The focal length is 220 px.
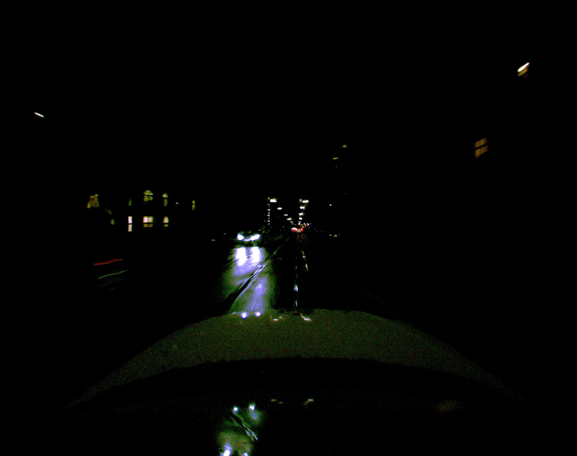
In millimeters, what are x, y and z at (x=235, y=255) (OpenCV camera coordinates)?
(-3231, 1613, 12284)

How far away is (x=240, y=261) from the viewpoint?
993cm

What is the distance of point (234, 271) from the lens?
7.45 meters

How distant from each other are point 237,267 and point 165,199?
1168 inches

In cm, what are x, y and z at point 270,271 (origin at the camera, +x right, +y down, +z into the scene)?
(-78, 157, 765)

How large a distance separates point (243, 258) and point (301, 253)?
131 inches

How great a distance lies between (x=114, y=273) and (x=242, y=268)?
151 inches

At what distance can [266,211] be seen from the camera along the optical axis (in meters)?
60.6

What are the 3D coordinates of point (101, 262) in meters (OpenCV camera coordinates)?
(-4.16, 0.77, 4.70)

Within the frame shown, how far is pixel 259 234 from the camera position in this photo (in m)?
21.5

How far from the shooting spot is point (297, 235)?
5956 centimetres

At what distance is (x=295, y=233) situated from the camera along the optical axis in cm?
5964

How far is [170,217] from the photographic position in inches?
1302

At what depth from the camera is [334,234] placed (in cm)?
2963

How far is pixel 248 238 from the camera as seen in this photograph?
20986 millimetres
